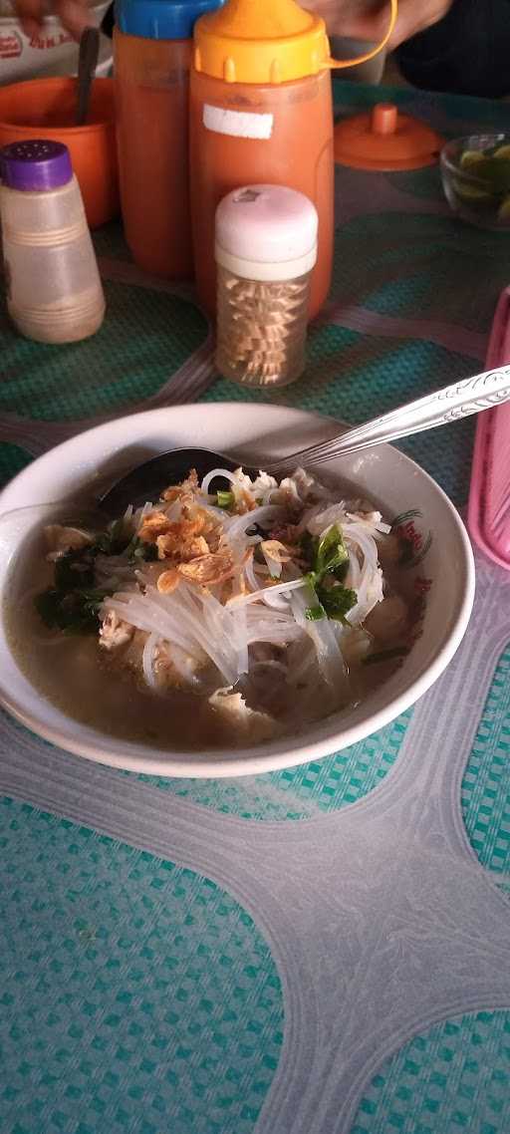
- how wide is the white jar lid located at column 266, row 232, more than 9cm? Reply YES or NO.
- NO
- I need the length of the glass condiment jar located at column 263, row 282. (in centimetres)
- 9.3cm
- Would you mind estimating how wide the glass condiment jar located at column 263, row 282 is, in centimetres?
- 4.2cm
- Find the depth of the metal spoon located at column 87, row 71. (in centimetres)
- 70.9cm
